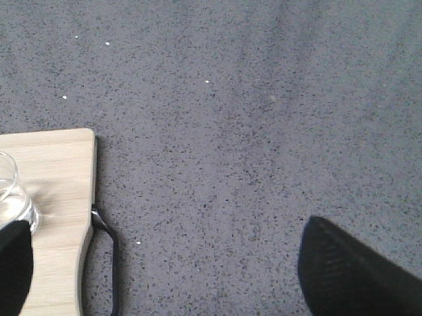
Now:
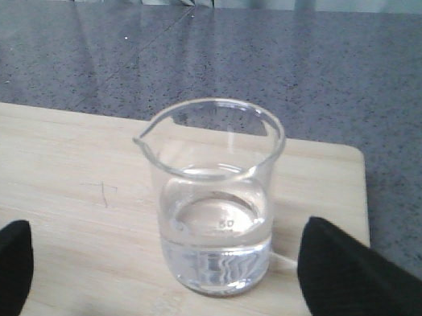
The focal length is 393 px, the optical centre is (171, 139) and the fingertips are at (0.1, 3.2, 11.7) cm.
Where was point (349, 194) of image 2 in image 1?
[82, 164]
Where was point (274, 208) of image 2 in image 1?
[40, 187]
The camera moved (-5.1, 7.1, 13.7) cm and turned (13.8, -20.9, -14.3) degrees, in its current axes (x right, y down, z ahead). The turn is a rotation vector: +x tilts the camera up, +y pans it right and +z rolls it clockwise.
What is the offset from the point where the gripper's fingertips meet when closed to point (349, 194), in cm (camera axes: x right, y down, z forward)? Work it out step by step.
In image 1: (82, 164)
Lens distortion: small
With the camera's turn undone = (82, 164) rotated by (-13.8, 20.9, 14.3) degrees = (210, 256)
Shift in x = 210 - 349 = -139 px
Pixels from centre = 210 - 171 = 39 px
Depth = (focal length * move right - pixels from centre * move ahead) / shift = (393 * (-5.1) - 39 * 13.7) / (-139) = (-2004.3 - 534.3) / (-139) = -2538.6 / (-139) = 18.3 cm
Right of the camera: about 8.1 cm
Down from the camera: about 2.6 cm
From the fingertips = (right, down, depth) - fingertips = (8.1, 2.6, 18.3) - (0.1, 3.2, 11.7) = (8.0, -0.6, 6.6) cm
Between the fingers? no
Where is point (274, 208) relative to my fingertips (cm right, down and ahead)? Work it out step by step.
In image 1: (40, 187)
Lens distortion: small
With the camera's turn undone = (40, 187) rotated by (-13.8, 20.9, 14.3) degrees = (165, 265)
Shift in x = 165 - 274 = -109 px
Pixels from centre = 165 - 171 = -6 px
Depth = (focal length * move right - pixels from centre * move ahead) / shift = (393 * (-5.1) - (-6) * 13.7) / (-109) = (-2004.3 - (-82.2)) / (-109) = -1922.1 / (-109) = 17.6 cm
Right of the camera = (x - centre x) * depth / focal length = (274 - 171) * 17.6 / 393 = 4.6 cm
Down from the camera = (y - centre y) * depth / focal length = (208 - 139) * 17.6 / 393 = 3.1 cm
From the fingertips = (right, down, depth) - fingertips = (4.6, 3.1, 17.6) - (0.1, 3.2, 11.7) = (4.5, -0.1, 5.9) cm
Between the fingers? no
